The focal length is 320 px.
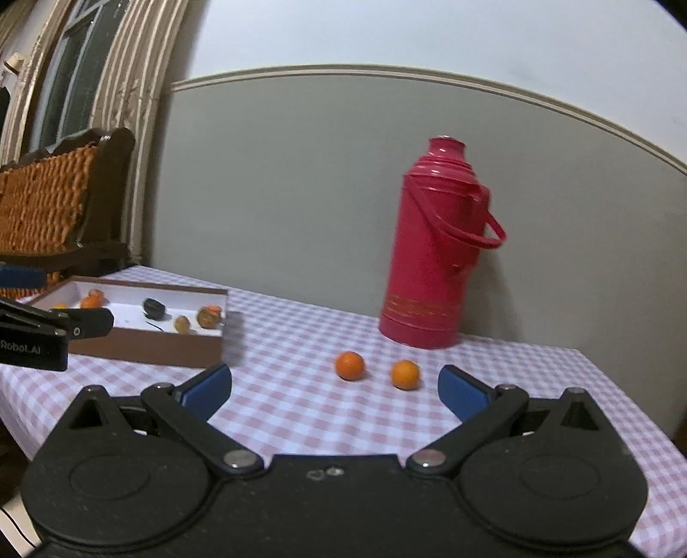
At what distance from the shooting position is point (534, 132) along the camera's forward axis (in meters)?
0.528

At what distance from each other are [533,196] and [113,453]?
729 millimetres

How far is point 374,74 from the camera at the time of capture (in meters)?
0.588

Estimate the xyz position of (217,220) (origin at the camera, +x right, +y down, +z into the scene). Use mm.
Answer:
(-297, -174, 747)

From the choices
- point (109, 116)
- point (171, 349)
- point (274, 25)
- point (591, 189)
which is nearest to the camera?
point (171, 349)

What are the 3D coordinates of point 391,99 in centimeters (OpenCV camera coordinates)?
(12.1, -41.3, 59.3)

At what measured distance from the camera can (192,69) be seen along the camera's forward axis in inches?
28.04

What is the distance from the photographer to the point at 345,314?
2.107 feet

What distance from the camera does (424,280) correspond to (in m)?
0.504

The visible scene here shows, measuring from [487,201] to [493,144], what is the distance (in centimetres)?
23.7

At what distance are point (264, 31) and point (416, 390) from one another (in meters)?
0.927

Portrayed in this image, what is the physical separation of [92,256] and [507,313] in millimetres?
1000

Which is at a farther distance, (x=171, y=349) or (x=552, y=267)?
(x=552, y=267)

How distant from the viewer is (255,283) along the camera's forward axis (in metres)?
0.750

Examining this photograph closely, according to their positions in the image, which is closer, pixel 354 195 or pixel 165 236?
pixel 354 195

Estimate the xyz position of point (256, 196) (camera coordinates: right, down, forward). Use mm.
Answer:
(-186, -220, 710)

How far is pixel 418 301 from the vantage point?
0.514 m

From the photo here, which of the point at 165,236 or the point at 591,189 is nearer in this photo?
the point at 591,189

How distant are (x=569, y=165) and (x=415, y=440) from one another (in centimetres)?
65.2

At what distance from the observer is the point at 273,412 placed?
0.993 ft

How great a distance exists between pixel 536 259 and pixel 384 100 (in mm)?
473

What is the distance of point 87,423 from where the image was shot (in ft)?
0.208

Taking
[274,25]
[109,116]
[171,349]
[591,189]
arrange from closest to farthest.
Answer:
[171,349] → [591,189] → [274,25] → [109,116]
